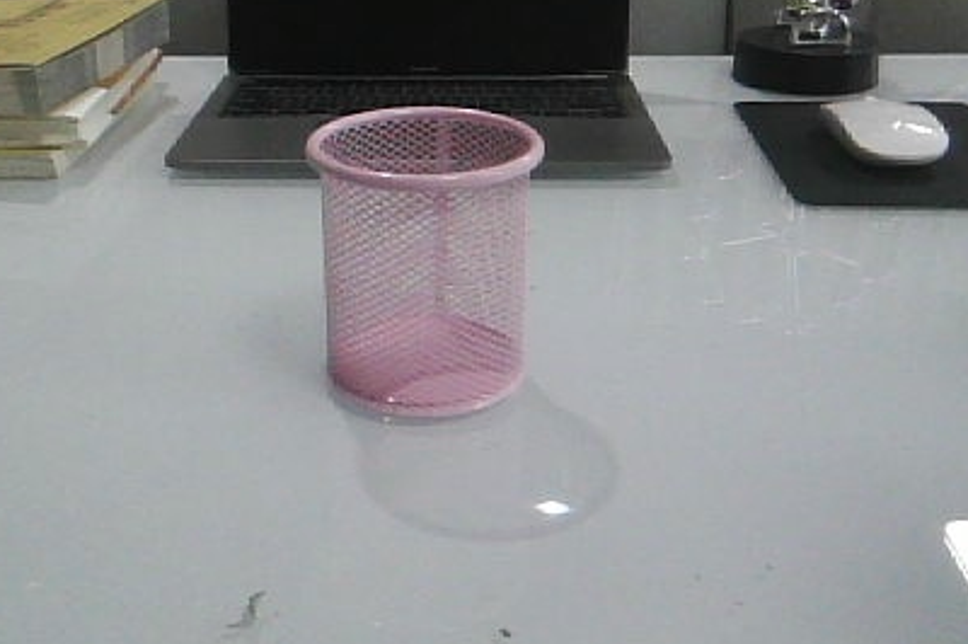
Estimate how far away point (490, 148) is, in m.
0.483
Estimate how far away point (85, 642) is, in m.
0.347
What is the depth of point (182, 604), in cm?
36.3
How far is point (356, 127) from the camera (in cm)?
48.1
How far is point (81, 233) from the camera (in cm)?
64.0
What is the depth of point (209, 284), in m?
0.579
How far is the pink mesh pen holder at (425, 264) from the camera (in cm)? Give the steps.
Opposite edges: (425, 107), (425, 420)
True size ~ 13.0 cm
Size in pixels = 420 - 107 = 313 px
Focal length ~ 1190 px
Depth = focal length * true size / size in pixels = 1190 * 13.0 / 313 = 49.4 cm
